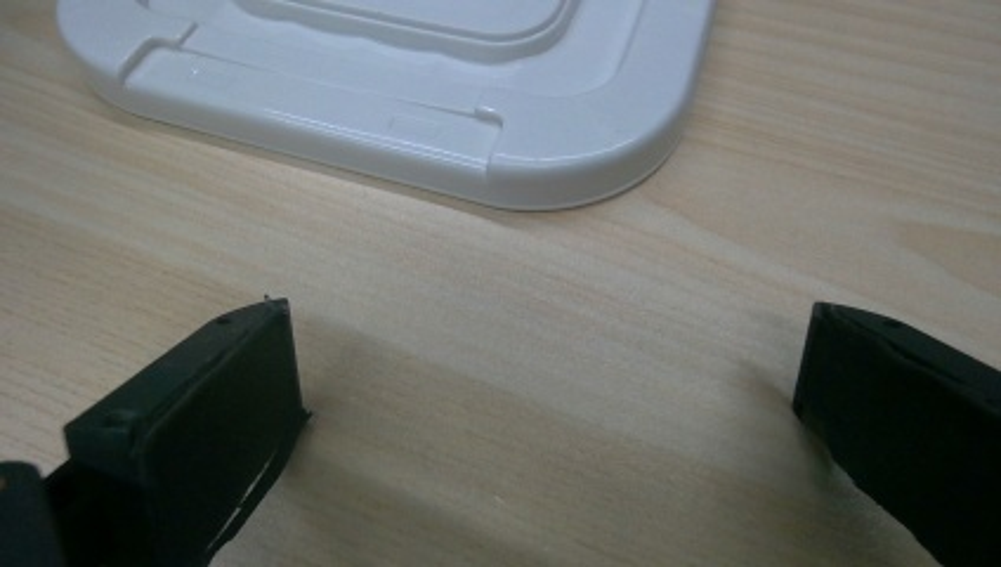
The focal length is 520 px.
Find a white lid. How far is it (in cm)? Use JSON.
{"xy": [506, 102], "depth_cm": 11.6}
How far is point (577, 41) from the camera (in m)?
0.134
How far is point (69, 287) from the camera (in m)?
0.110
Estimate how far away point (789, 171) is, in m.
0.122
